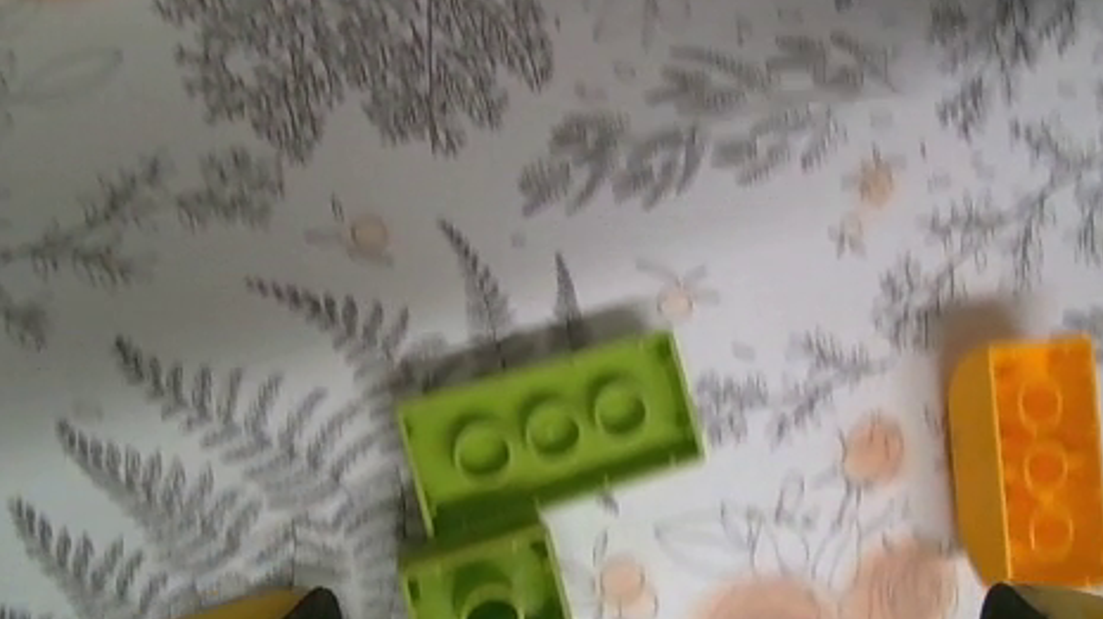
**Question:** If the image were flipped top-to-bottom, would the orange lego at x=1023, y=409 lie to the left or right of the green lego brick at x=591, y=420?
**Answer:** Right.

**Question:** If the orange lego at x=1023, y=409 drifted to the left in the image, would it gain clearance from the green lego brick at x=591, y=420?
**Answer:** No.

